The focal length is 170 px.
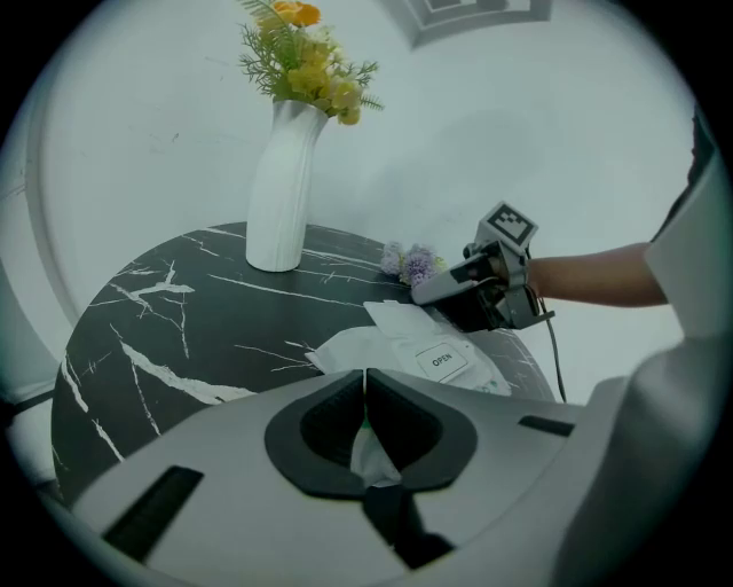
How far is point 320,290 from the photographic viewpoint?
25.5 centimetres

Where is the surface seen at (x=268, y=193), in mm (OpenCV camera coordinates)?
(-129, -129, 196)

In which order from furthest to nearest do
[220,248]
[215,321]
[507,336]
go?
[507,336] → [220,248] → [215,321]

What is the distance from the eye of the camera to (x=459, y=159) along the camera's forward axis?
448mm

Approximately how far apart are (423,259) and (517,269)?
204 millimetres

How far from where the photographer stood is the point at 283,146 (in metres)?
0.170

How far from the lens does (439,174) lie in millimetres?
500

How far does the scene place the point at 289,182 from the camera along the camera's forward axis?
0.196 m

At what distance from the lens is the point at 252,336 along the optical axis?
0.494 feet

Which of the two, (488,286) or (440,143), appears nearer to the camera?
(488,286)

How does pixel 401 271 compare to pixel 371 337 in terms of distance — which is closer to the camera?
pixel 371 337

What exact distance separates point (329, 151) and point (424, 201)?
14.28 inches

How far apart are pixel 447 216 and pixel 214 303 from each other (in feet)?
2.092

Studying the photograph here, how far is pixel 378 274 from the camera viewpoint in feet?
1.237

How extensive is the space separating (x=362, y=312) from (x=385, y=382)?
0.160 meters

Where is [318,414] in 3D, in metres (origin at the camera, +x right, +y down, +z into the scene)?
(-0.021, 0.055, 0.066)

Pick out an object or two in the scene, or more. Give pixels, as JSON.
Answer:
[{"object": "black marble table", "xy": [172, 333]}, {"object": "small white label", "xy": [441, 360]}, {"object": "wet wipes pack", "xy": [402, 344]}]

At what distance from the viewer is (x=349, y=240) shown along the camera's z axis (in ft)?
1.748
